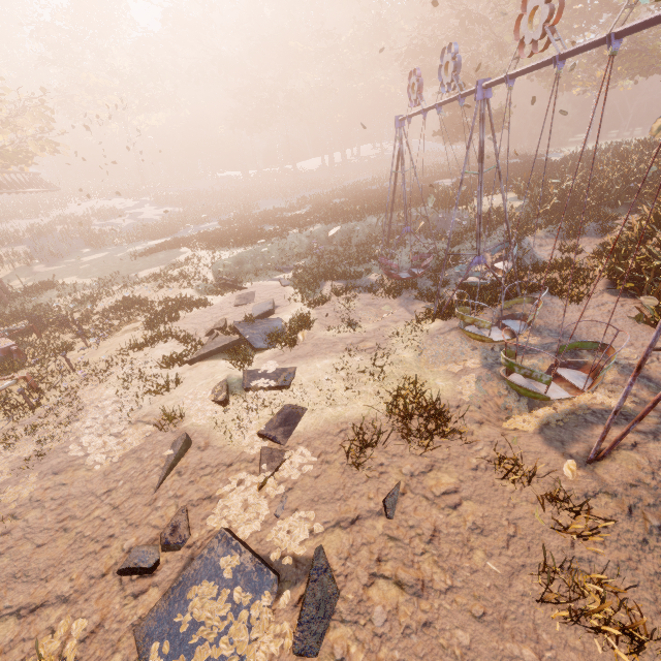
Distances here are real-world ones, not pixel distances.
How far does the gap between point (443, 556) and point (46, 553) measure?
6677 millimetres

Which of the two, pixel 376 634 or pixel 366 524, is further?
pixel 366 524

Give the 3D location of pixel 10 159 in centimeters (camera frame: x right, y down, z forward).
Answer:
(-2462, -1316, 2545)

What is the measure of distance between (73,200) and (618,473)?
2728 inches

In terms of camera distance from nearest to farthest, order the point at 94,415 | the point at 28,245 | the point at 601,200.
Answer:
1. the point at 94,415
2. the point at 601,200
3. the point at 28,245

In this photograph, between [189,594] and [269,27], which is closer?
[189,594]

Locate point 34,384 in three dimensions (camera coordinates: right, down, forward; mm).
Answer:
(-9492, 1739, 10602)

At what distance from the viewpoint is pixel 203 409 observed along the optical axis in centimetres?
865

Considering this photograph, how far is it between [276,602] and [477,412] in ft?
16.6

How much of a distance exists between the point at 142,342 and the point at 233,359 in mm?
4454

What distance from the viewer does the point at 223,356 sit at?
11.1 m

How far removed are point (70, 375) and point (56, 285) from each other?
14133mm

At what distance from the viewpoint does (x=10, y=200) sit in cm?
5019

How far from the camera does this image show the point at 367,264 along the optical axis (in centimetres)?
1725

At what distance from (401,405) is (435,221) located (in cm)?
1676

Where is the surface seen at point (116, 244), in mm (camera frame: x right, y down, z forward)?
(-21824, -8782, 33656)

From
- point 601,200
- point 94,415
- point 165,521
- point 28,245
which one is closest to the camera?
point 165,521

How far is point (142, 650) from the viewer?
427 cm

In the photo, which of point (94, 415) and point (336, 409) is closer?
point (336, 409)

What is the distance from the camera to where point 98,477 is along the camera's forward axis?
283 inches

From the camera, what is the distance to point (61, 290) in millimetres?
20562

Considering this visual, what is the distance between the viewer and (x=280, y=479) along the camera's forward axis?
20.7 ft

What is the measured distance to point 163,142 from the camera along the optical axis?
78.4m
